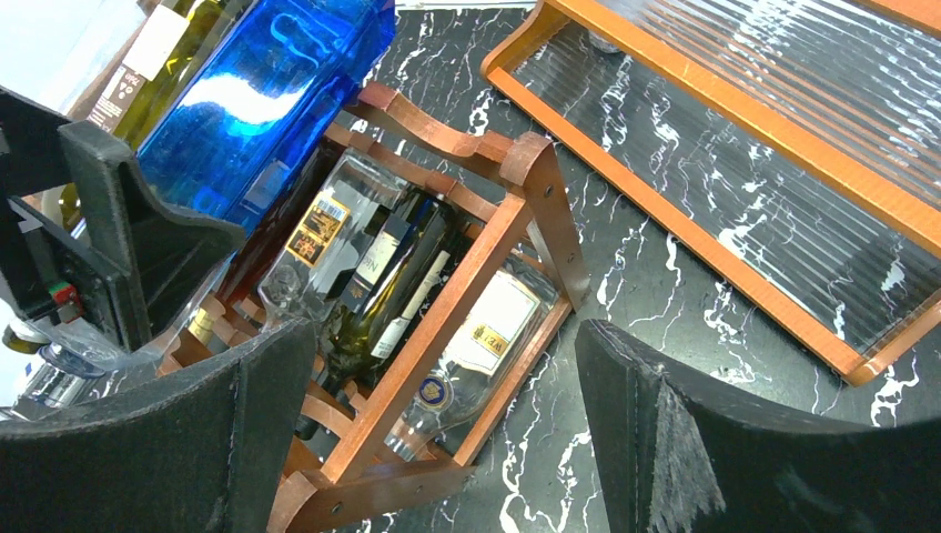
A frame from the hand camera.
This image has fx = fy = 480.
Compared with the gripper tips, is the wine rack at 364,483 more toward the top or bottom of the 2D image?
bottom
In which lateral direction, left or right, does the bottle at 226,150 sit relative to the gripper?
left
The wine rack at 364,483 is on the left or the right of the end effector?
left
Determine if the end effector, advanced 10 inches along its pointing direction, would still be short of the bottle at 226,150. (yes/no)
no
